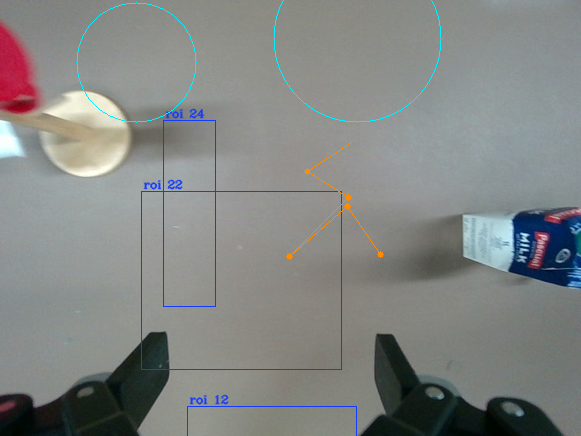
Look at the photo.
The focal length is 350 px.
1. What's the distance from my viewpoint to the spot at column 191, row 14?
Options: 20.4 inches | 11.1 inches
20.4 inches
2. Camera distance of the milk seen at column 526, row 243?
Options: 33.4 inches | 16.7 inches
16.7 inches
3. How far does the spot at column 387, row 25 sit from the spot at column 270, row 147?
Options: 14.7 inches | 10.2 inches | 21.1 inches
10.2 inches
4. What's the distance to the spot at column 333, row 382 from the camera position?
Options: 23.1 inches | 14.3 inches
23.1 inches
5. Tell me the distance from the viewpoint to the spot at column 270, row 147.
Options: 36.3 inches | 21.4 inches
21.4 inches
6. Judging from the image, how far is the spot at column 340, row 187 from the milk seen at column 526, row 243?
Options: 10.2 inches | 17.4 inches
10.2 inches
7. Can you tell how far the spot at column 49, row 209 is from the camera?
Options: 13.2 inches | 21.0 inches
21.0 inches
